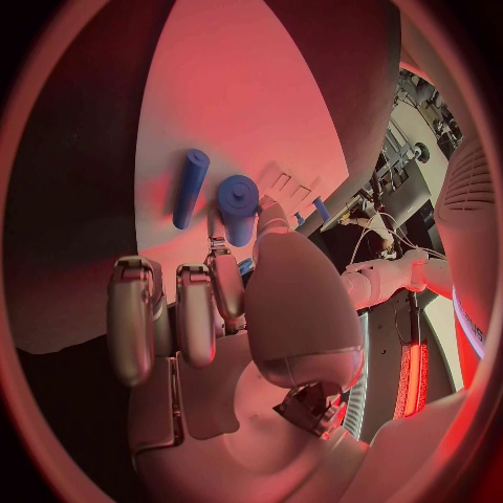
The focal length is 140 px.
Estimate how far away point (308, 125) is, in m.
0.101
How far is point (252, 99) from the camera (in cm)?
6.5
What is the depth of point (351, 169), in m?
0.257
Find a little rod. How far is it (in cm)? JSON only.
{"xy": [190, 189], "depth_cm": 7.7}
